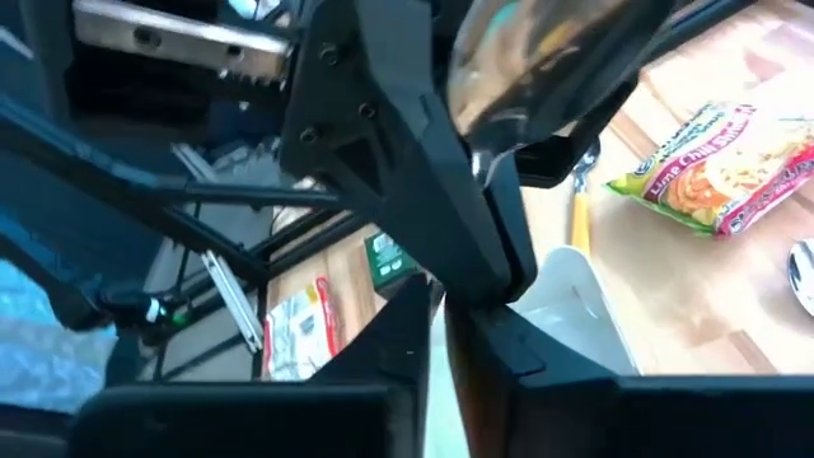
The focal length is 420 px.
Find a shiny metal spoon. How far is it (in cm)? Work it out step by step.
Location: (801, 255)
Edge pixels: (800, 241), (800, 303)
Apparent size = 303 - 241 = 62 px
Actual size ~ 4.3 cm
Distance from the camera = focal length * actual size / apparent size = 420 * 4.3 / 62 = 29.1 cm
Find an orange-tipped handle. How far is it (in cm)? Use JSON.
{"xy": [580, 224], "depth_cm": 40.7}
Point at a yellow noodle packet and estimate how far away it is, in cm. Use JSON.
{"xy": [733, 163], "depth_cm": 30.8}
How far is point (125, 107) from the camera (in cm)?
11.7
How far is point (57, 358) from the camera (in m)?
1.962
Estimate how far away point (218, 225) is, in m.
0.599
